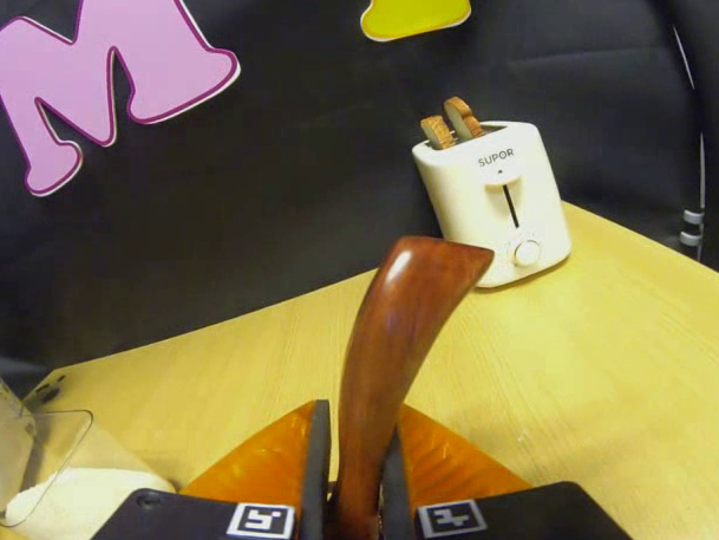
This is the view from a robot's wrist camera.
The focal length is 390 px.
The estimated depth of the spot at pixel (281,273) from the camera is 21 in.
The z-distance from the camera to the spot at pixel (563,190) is 19 in.
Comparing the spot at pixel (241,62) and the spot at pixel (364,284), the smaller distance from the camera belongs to the spot at pixel (241,62).
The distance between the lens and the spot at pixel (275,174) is 18 in.
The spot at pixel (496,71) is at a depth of 16 in.
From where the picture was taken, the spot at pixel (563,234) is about 14 in away.
